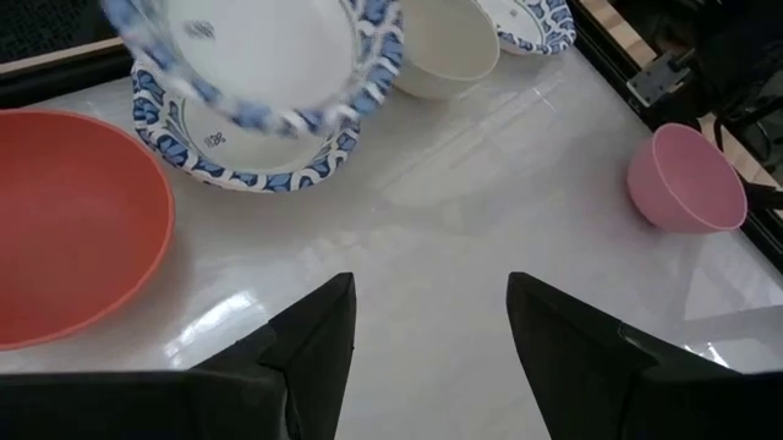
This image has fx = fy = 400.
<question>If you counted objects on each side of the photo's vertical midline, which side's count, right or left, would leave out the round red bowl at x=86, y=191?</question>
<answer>right</answer>
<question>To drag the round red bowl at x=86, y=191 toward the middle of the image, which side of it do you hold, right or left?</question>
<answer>right</answer>
